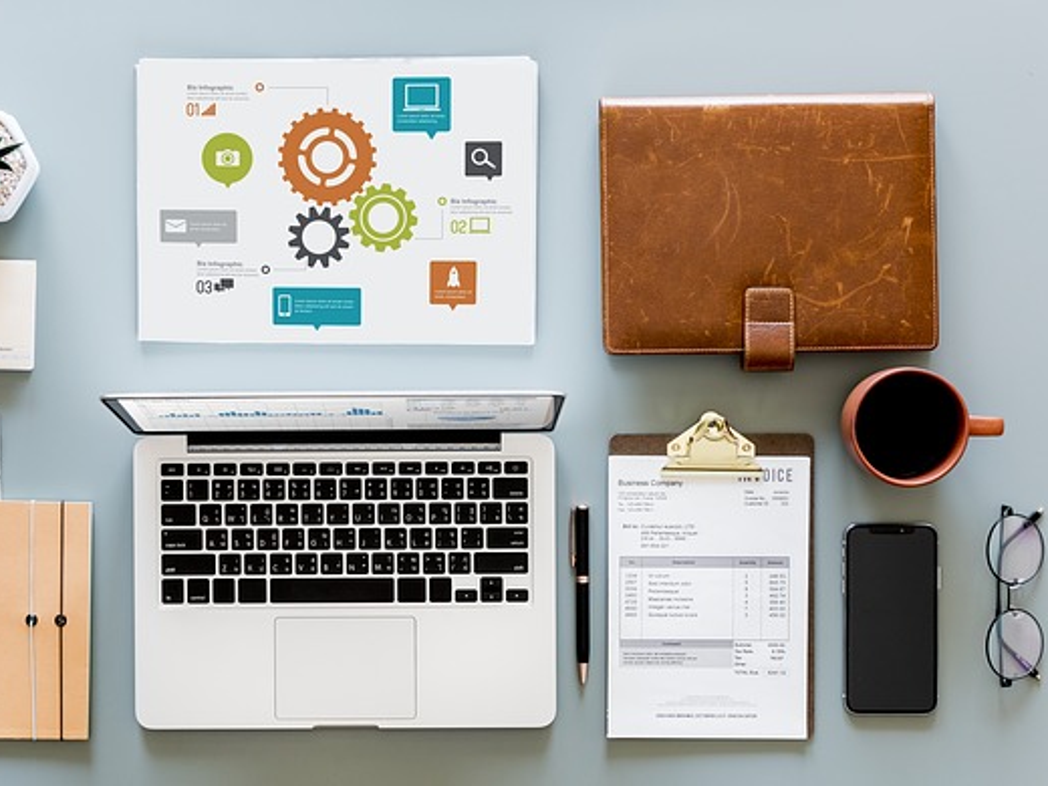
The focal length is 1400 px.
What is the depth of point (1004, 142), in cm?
107.0
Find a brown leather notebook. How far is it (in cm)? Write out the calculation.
Position in the image: (768, 226)
Opposite edges: (603, 230), (934, 222)
Apparent size = √((934 - 603)² + (230 - 222)²) = 331 px
Physical size ≈ 24.7 cm
Depth = focal length × physical size / apparent size = 1400 × 24.7 / 331 = 104.5 cm
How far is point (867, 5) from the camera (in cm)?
107.2
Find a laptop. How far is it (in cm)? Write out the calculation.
Position in the image: (345, 559)
Opposite edges: (136, 559), (555, 563)
Apparent size = √((555 - 136)² + (563 - 559)²) = 419 px
Physical size ≈ 31.7 cm
Depth = focal length × physical size / apparent size = 1400 × 31.7 / 419 = 105.9 cm
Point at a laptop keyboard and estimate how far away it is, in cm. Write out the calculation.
Position in the image: (345, 533)
Opposite edges: (160, 533), (527, 529)
Apparent size = √((527 - 160)² + (533 - 529)²) = 367 px
Physical size ≈ 27.8 cm
Depth = focal length × physical size / apparent size = 1400 × 27.8 / 367 = 106.0 cm
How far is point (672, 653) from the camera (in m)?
1.07
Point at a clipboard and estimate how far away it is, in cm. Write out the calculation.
Position in the image: (696, 577)
Opposite edges: (708, 738), (712, 412)
Apparent size = √((712 - 708)² + (738 - 412)²) = 326 px
Physical size ≈ 25.0 cm
Depth = focal length × physical size / apparent size = 1400 × 25.0 / 326 = 107.4 cm
